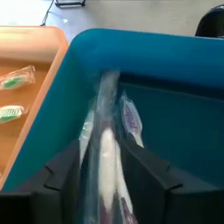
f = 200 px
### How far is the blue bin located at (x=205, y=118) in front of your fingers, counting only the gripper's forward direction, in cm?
7.0 centimetres

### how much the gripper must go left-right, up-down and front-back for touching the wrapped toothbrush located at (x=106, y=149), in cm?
0.8 centimetres right, then 3.2 centimetres down, then 4.8 centimetres forward

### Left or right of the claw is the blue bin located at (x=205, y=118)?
right

